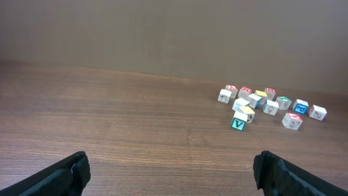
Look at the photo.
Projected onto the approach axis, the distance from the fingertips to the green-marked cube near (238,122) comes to 273 mm.
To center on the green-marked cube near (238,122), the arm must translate right.
